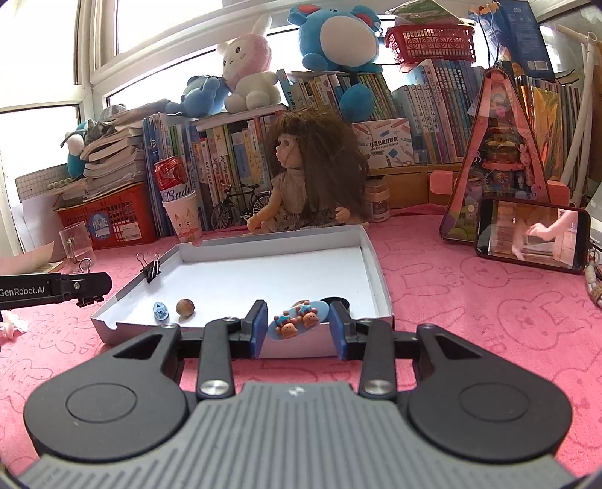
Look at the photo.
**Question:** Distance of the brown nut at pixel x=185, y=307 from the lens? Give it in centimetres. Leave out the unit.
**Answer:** 28.3

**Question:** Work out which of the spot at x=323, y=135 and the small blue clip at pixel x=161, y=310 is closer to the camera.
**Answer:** small blue clip at pixel x=161, y=310

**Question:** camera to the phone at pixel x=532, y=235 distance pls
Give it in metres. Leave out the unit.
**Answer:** 0.259

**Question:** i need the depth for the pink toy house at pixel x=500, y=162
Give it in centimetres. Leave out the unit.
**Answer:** 29.5

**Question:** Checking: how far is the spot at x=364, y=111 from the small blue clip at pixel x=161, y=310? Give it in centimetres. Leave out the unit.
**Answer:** 49.4

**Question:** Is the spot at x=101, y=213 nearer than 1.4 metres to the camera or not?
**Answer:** Yes.

